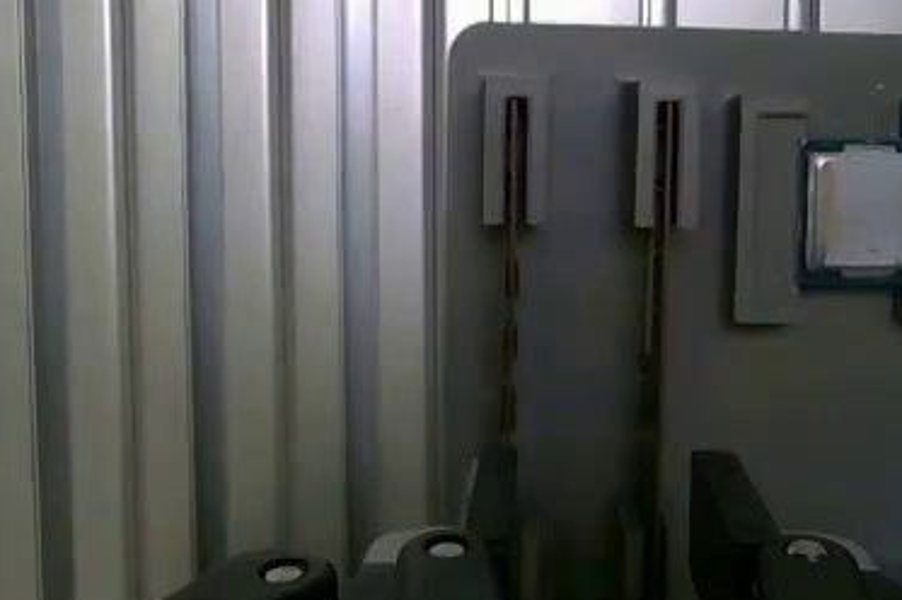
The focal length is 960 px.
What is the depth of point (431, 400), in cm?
25.3
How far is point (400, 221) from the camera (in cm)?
25.1
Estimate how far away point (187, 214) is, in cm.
24.7
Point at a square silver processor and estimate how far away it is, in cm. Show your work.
Position in the image: (866, 189)
Opposite edges: (869, 146), (869, 277)
Size in the image = 277 − 146 = 131 px
Physical size ≈ 3.3 cm
Depth = focal length × physical size ÷ size in the image = 960 × 3.3 ÷ 131 = 24.2 cm
